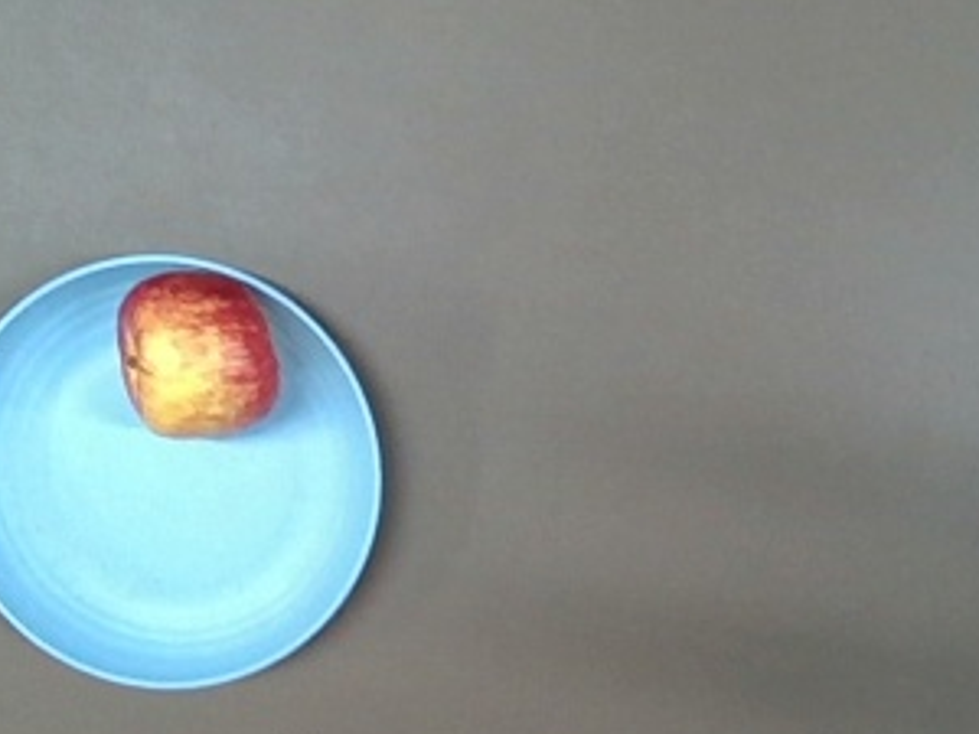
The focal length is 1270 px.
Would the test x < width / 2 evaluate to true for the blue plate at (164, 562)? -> yes
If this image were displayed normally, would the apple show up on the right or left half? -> left
